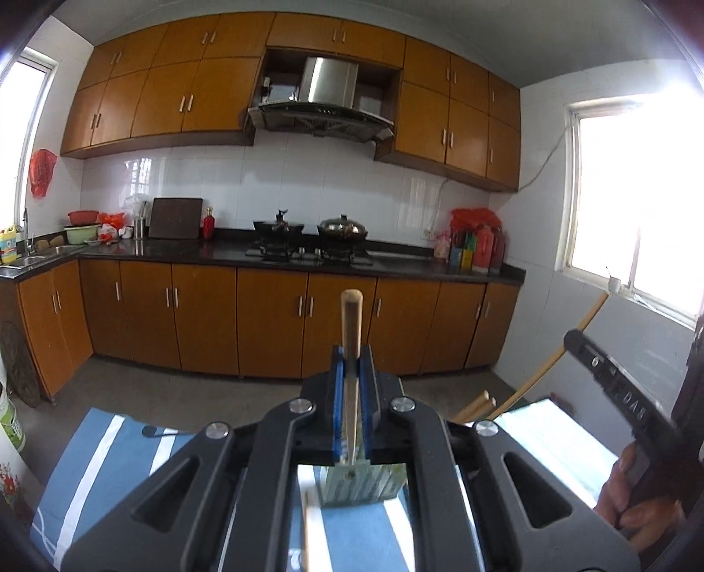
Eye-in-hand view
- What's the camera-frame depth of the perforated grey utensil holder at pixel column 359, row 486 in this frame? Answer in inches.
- 11.8 in, roughly.
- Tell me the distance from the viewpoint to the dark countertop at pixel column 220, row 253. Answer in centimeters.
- It's about 132.1 cm away.
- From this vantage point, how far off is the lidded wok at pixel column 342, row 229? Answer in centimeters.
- About 151.3 cm.
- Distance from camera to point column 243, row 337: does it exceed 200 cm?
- No.
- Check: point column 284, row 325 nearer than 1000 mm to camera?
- No.
